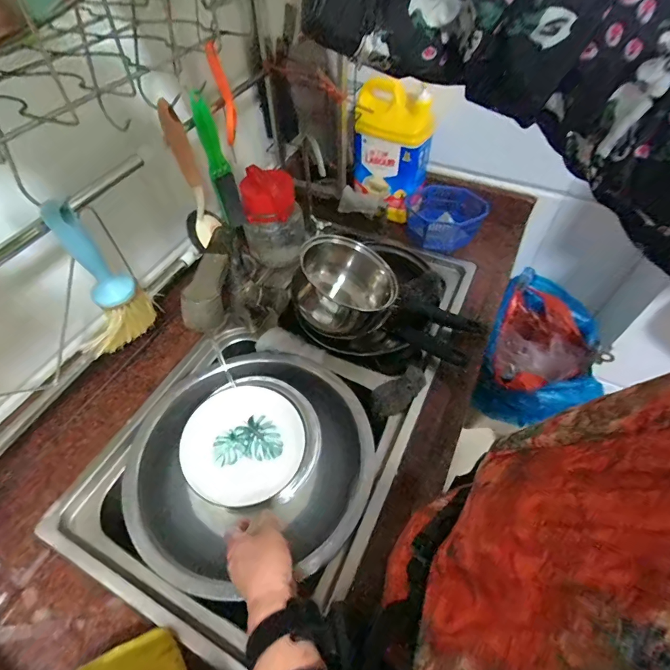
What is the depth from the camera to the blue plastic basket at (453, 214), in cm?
81.1
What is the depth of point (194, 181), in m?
0.540
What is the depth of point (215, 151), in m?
0.603
